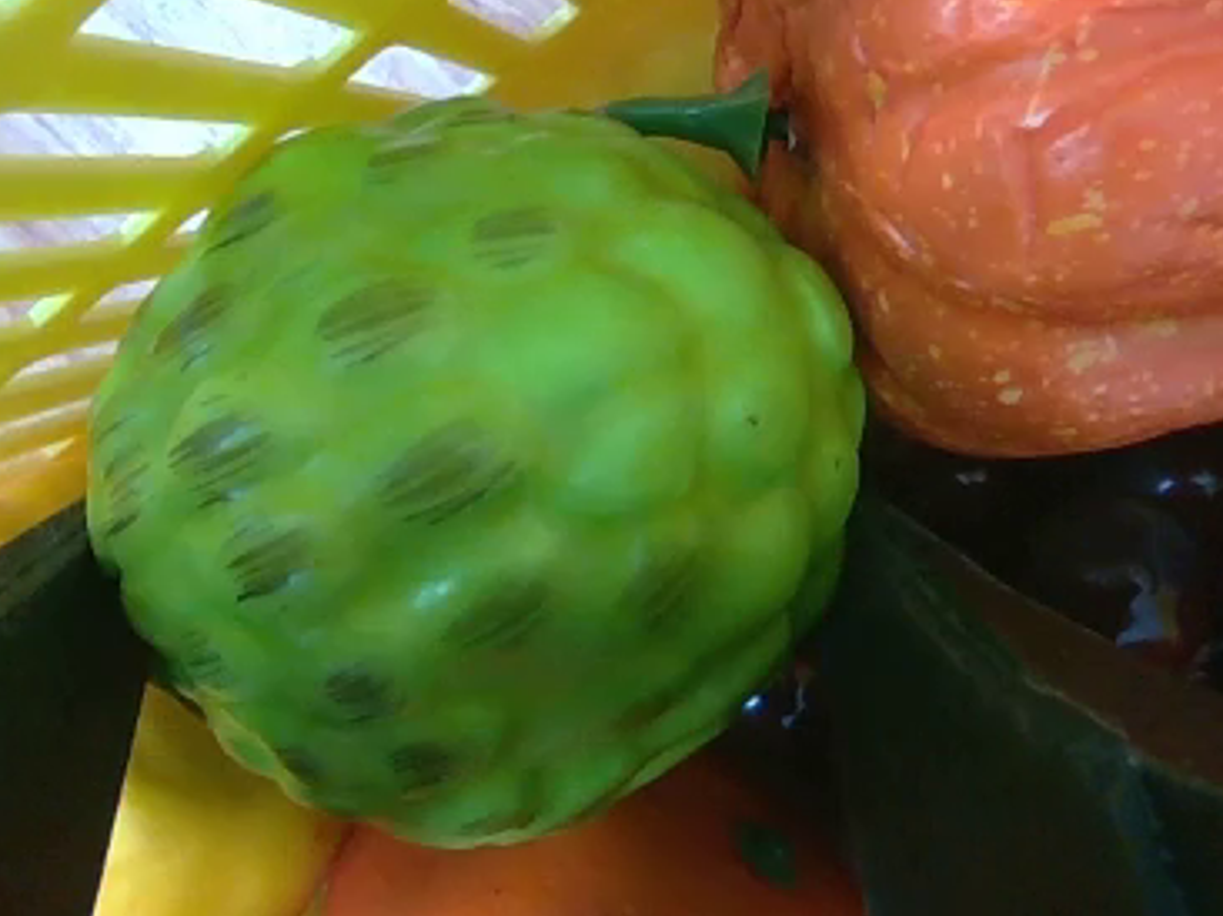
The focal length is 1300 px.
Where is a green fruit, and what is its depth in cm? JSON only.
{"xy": [476, 422], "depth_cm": 9.7}
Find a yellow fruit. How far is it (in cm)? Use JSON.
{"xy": [215, 864], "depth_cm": 14.8}
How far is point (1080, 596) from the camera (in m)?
0.139
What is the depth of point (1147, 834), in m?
0.068
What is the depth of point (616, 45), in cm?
17.5
